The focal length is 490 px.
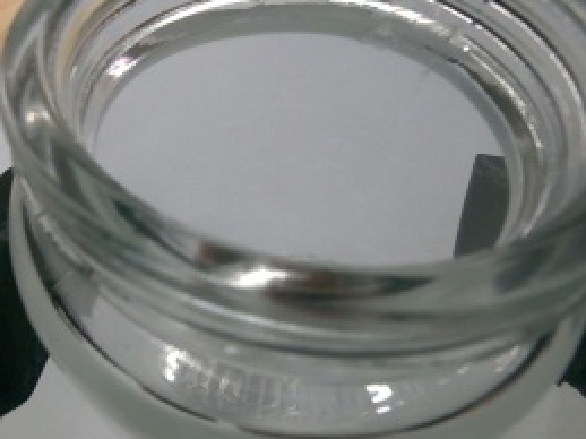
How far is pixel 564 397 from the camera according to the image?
0.601 feet

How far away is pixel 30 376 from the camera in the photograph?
0.079 m

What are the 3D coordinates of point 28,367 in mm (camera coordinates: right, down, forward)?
(-45, 25, 79)

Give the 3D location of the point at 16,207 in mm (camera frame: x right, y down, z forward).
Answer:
(-47, -2, 80)

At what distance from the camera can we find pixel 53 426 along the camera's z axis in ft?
0.522

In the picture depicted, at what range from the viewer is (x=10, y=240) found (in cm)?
7.5

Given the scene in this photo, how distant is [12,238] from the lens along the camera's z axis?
0.075 m

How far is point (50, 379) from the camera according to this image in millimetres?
169

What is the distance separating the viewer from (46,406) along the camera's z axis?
163mm

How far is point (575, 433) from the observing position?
17.5cm
